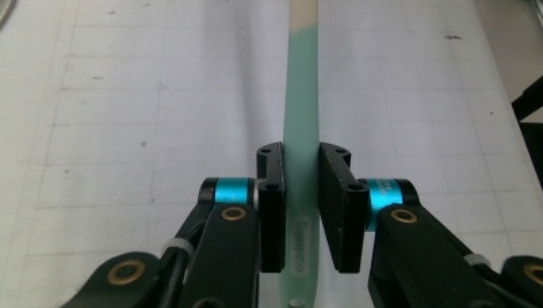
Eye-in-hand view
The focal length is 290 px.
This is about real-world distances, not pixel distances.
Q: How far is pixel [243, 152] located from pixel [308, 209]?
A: 0.057 m
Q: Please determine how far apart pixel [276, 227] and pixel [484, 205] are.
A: 0.125 m
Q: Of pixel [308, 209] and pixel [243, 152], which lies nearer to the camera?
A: pixel [308, 209]
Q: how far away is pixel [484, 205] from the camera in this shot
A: 0.144 m
